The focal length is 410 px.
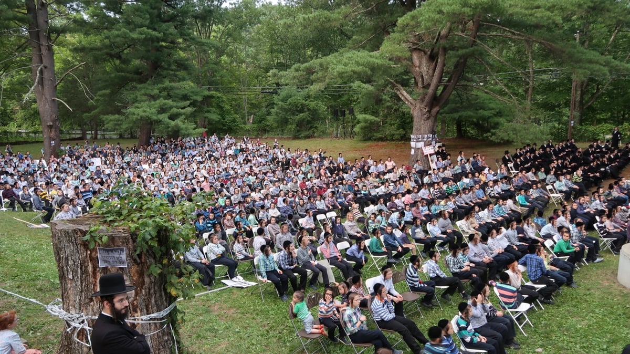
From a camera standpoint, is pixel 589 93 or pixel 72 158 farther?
pixel 589 93

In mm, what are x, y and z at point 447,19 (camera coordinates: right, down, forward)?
(4137, -4943, 13000)

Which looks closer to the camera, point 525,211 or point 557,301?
point 557,301

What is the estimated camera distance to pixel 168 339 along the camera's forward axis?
3.89 meters

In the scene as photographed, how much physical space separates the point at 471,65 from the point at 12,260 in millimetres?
22250

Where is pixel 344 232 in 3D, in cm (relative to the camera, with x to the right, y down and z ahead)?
(75, 144, 1075)

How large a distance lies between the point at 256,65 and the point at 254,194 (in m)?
33.7

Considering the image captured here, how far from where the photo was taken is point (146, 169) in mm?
18922

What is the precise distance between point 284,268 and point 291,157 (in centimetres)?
1399

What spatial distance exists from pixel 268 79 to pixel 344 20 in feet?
87.4

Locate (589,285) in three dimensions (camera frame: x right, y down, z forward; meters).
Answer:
(5.70, 2.25, 8.62)

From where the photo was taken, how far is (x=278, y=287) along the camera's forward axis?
8.12m

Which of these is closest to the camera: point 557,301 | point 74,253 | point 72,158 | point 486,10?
point 74,253

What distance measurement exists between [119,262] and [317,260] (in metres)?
6.32

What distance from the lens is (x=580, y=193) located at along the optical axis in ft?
48.3

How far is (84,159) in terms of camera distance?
67.8 feet

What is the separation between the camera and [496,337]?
5.91 metres

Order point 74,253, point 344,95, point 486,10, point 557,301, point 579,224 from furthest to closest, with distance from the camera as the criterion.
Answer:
point 344,95 → point 486,10 → point 579,224 → point 557,301 → point 74,253

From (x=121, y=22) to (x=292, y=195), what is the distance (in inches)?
703

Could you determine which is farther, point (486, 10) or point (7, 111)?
point (7, 111)

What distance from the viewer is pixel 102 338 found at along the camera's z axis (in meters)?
2.96

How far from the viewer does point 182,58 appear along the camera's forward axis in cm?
2822

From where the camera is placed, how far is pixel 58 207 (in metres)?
11.5
